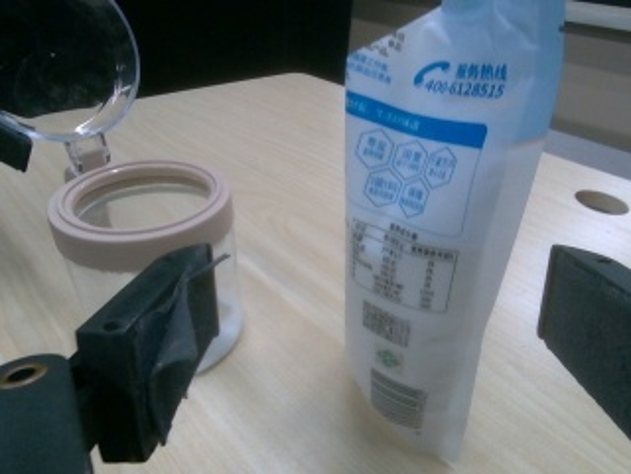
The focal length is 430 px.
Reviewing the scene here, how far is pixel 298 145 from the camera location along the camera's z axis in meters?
0.494

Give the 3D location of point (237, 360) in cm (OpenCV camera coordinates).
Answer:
(-4.3, 6.9, 24.1)

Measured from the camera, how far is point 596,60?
1.061m

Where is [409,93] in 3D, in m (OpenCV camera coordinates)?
(0.028, -0.042, 0.126)

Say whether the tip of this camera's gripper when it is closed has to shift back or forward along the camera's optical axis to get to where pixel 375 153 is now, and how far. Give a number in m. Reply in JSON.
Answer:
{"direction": "forward", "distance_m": 0.029}

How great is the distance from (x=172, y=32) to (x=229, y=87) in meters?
0.497

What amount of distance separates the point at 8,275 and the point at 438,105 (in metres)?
0.305

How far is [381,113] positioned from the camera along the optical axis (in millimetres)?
135

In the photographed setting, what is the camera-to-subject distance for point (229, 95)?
637 mm

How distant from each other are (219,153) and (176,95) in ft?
0.702

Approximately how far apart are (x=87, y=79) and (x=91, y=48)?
0.016 metres

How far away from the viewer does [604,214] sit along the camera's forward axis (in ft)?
1.277

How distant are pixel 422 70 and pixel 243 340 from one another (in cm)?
18.6

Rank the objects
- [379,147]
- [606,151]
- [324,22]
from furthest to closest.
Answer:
[324,22], [606,151], [379,147]

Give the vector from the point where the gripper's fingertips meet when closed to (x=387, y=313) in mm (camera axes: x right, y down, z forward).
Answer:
(12, 22, 48)

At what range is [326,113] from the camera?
1.923 ft

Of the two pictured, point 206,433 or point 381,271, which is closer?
point 381,271

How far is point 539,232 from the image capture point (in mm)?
360

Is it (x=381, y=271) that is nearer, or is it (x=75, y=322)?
(x=381, y=271)

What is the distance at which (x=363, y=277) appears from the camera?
160mm

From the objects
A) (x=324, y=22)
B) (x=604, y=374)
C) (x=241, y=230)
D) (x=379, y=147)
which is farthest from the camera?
(x=324, y=22)

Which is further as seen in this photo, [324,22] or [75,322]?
[324,22]

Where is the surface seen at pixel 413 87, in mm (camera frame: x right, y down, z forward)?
(29, -44, 124)

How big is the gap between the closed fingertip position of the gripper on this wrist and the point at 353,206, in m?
0.046

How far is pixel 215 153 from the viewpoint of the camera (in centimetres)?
46.9

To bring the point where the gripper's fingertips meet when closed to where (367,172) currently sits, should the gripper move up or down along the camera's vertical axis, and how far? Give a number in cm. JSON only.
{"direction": "up", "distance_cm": 2.8}
